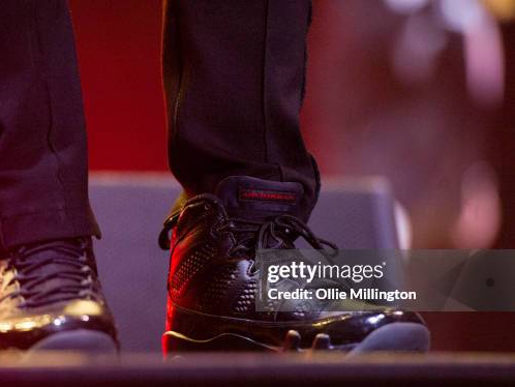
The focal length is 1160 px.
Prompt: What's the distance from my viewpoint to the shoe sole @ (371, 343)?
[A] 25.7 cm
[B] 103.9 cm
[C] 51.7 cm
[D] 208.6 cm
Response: B

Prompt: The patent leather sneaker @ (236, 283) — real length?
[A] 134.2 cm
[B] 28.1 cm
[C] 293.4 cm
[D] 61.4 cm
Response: B

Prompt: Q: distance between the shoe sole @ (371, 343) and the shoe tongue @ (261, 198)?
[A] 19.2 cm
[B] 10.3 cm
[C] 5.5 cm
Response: A

